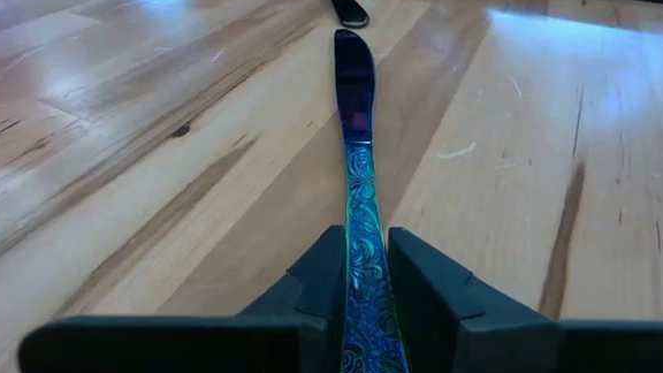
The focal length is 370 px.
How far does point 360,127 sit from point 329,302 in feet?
0.310

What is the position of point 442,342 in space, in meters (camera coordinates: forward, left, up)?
(0.059, -0.017, -0.025)

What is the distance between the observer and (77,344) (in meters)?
0.035

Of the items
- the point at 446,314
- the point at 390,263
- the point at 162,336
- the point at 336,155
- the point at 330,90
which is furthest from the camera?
the point at 330,90

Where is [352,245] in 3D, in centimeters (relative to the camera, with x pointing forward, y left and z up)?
(10.1, -0.6, -1.6)

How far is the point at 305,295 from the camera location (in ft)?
0.218

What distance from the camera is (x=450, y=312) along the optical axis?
0.061 metres

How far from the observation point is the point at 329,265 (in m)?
0.080

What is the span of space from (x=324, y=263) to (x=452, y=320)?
0.030 metres

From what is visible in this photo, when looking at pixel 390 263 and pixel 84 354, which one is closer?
pixel 84 354

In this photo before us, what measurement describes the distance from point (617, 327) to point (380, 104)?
149 mm

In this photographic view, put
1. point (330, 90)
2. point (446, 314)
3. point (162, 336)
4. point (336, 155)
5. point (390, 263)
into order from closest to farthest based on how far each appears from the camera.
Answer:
1. point (162, 336)
2. point (446, 314)
3. point (390, 263)
4. point (336, 155)
5. point (330, 90)

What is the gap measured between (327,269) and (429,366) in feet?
0.086

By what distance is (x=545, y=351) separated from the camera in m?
0.036

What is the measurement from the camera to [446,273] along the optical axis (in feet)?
0.250

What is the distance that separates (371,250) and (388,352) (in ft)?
0.087

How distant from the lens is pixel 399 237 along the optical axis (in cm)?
9.6

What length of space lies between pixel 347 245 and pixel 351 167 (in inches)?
1.77

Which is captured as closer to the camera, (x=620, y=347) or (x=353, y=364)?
(x=620, y=347)

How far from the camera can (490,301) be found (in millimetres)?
65

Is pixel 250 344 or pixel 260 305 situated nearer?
pixel 250 344

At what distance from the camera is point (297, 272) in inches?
3.01

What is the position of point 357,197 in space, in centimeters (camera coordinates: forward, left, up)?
(11.5, -0.8, -0.3)
